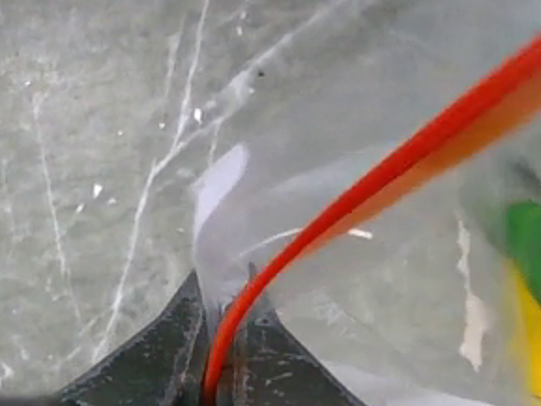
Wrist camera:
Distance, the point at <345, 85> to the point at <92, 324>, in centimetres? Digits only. 18.5
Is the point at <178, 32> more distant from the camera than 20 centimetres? yes
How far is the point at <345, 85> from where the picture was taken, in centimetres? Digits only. 39.6
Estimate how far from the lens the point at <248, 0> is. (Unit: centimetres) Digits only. 40.3
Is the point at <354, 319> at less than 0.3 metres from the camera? no
